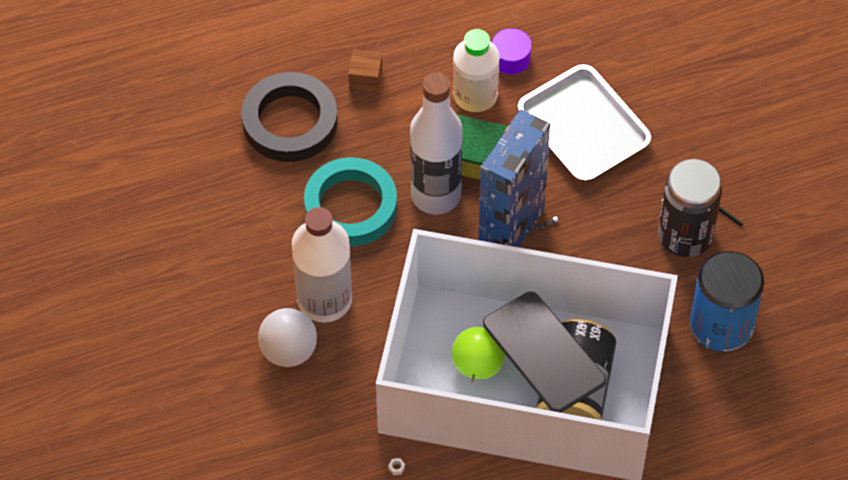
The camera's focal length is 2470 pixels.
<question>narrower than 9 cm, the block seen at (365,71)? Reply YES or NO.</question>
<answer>YES</answer>
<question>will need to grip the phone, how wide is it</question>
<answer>I'd say 7 cm.</answer>
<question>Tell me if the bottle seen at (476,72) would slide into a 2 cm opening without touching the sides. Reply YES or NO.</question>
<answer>NO</answer>
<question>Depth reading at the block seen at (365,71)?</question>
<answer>It's about 299 cm away.</answer>
